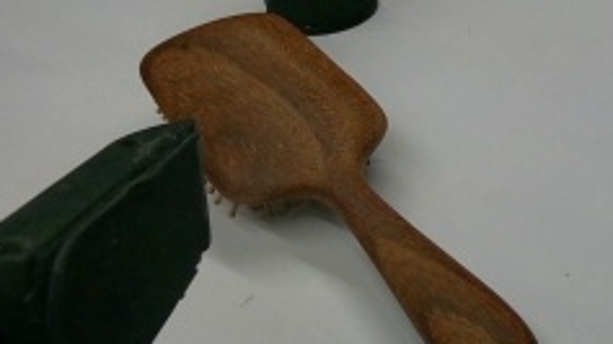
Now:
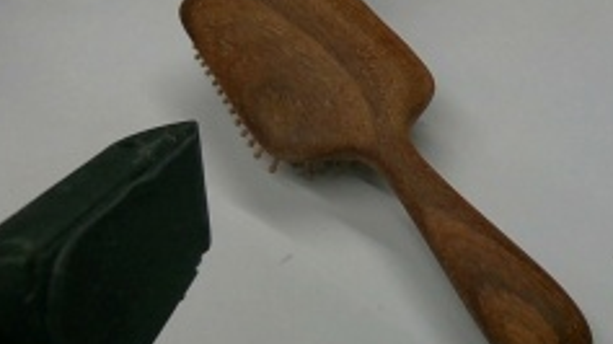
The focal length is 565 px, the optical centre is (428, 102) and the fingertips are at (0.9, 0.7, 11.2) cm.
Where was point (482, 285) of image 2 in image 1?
[431, 309]
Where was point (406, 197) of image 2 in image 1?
[358, 230]
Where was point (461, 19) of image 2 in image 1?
[419, 58]
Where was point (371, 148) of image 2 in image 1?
[323, 186]
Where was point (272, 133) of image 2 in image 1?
[229, 178]
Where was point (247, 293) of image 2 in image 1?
[208, 337]
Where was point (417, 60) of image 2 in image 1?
[369, 99]
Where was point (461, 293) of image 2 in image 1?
[413, 319]
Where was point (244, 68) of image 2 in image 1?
[201, 118]
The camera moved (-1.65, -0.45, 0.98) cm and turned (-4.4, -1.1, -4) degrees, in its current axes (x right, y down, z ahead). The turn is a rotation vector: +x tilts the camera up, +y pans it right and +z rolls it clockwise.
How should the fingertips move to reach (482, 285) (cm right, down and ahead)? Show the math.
Match in image 1: (431, 309)
Lens distortion: small
With the camera's turn undone = (431, 309) rotated by (4.4, 1.1, 4) degrees = (429, 261)
Parallax in x = 429 − 482 = -53 px
Pixels from centre = 429 − 428 = 1 px
Depth = (focal length × move right − pixels from centre × move ahead) ÷ parallax = (565 × (-1.65) − 1 × 0.98) ÷ (-53) = (-932.25 − 0.98) ÷ (-53) = -933.23 ÷ (-53) = 17.6 cm
Right of the camera = (x − centre x) × depth ÷ focal length = (482 − 428) × 17.6 ÷ 565 = 1.7 cm
Down from the camera = (y − centre y) × depth ÷ focal length = (285 − 102) × 17.6 ÷ 565 = 5.7 cm
Offset = (right, down, depth) − fingertips = (1.7, 5.7, 17.6) − (0.9, 0.7, 11.2) = (0.8, 5.0, 6.4) cm
Is that point where the fingertips would close? no
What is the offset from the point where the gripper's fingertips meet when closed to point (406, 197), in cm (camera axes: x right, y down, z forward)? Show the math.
Match in image 1: (358, 230)
Lens distortion: small
With the camera's turn undone = (358, 230) rotated by (4.4, 1.1, 4) degrees = (363, 180)
Parallax in x = 363 − 406 = -43 px
Pixels from centre = 363 − 428 = -65 px
Depth = (focal length × move right − pixels from centre × move ahead) ÷ parallax = (565 × (-1.65) − (-65) × 0.98) ÷ (-43) = (-932.25 − (-63.7)) ÷ (-43) = -868.55 ÷ (-43) = 20.2 cm
Right of the camera = (x − centre x) × depth ÷ focal length = (406 − 428) × 20.2 ÷ 565 = -0.8 cm
Down from the camera = (y − centre y) × depth ÷ focal length = (197 − 102) × 20.2 ÷ 565 = 3.4 cm
Offset = (right, down, depth) − fingertips = (-0.8, 3.4, 20.2) − (0.9, 0.7, 11.2) = (-1.7, 2.7, 9.0) cm
Is that point where the fingertips would close? no
